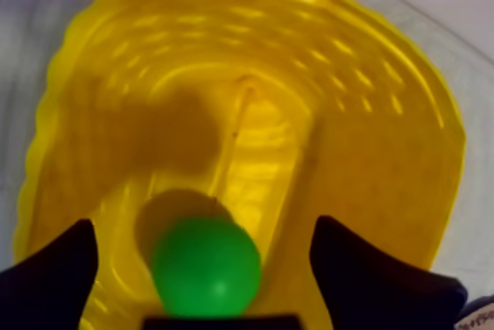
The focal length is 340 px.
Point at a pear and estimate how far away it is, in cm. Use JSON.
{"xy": [207, 268], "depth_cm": 17.9}
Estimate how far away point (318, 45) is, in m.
0.16
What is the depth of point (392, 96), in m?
0.15
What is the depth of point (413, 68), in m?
0.13
